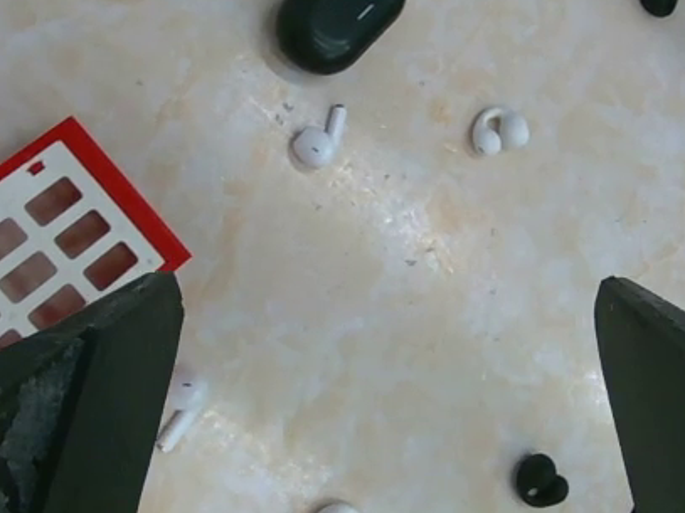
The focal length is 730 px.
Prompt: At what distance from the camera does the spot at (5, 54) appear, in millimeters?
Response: 271 mm or so.

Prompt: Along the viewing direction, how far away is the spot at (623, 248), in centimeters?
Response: I'd estimate 37.6 cm.

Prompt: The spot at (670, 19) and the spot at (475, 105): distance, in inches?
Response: Straight line: 5.7 in.

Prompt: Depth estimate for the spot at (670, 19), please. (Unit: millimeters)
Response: It's 393 mm away.

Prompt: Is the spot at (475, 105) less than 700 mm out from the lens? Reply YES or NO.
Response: YES

